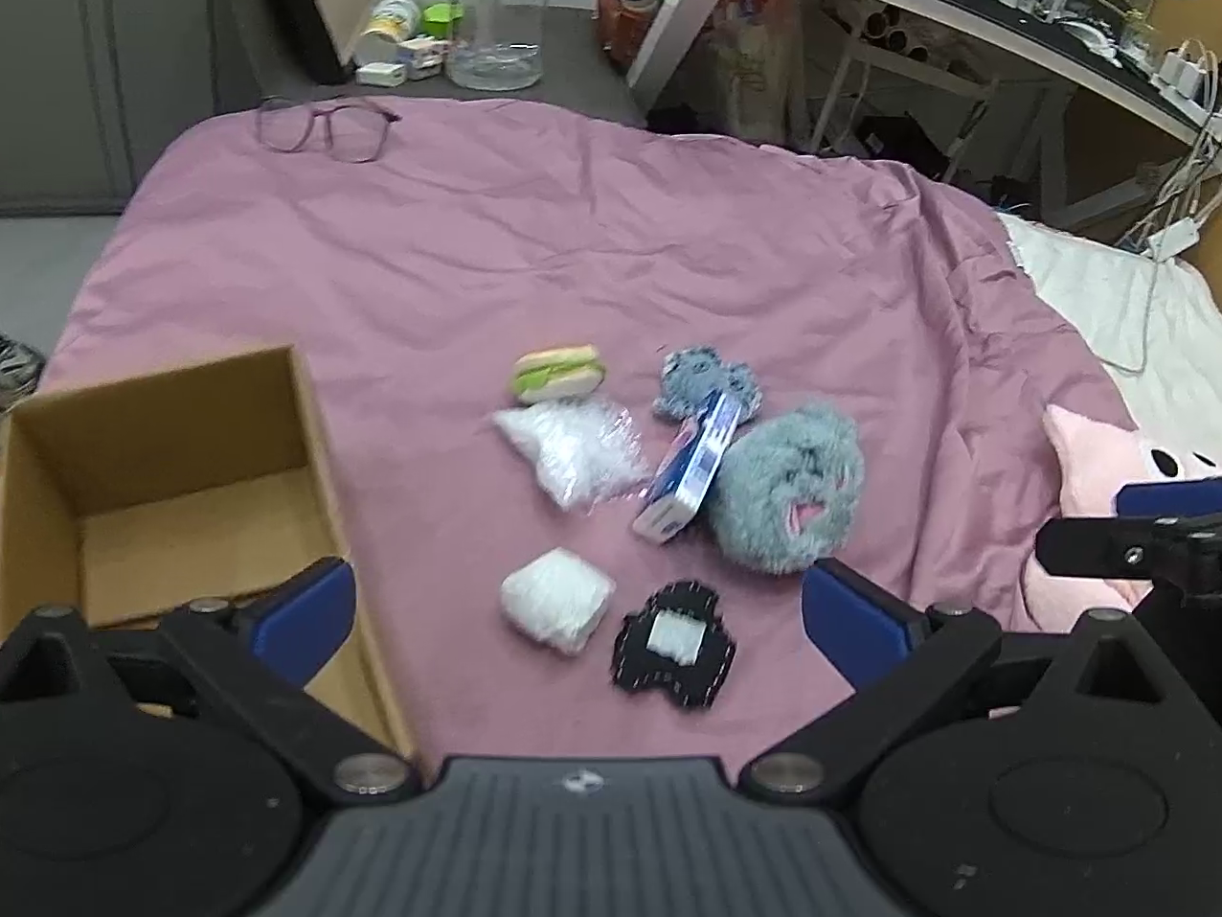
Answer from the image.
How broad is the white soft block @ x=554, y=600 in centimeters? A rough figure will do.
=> 5 centimeters
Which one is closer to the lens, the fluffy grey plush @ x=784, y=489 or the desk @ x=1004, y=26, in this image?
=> The fluffy grey plush
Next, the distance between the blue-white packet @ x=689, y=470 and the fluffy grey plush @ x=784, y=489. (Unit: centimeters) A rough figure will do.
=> 5 centimeters
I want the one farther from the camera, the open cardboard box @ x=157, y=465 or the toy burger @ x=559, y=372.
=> The toy burger
